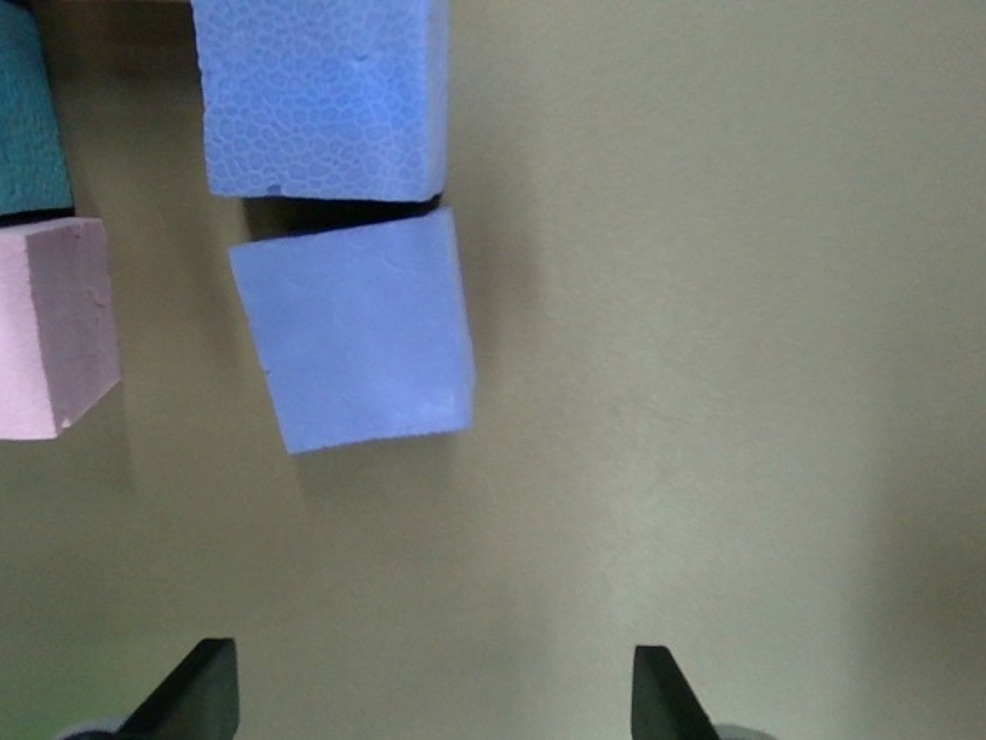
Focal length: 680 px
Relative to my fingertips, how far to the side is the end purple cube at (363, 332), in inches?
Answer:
0.9 in to the left
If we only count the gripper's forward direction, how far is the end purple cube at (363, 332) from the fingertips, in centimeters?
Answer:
3.1 cm
